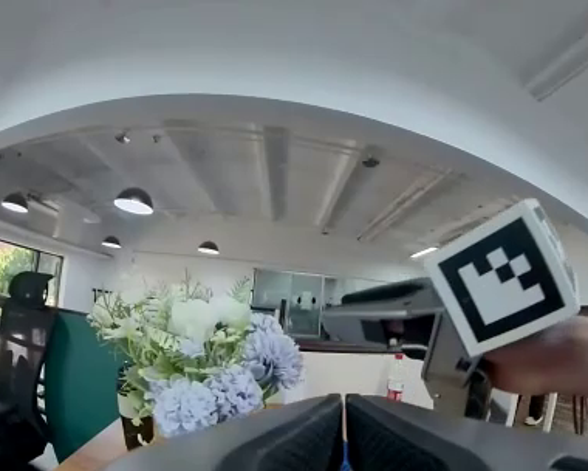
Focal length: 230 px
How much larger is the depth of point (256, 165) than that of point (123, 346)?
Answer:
12.6ft
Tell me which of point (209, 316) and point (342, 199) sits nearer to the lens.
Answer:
point (209, 316)
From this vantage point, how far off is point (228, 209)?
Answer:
18.2ft
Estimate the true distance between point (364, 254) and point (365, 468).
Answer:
20.8ft
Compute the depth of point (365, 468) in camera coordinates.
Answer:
0.2ft
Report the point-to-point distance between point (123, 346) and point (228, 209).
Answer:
18.4ft
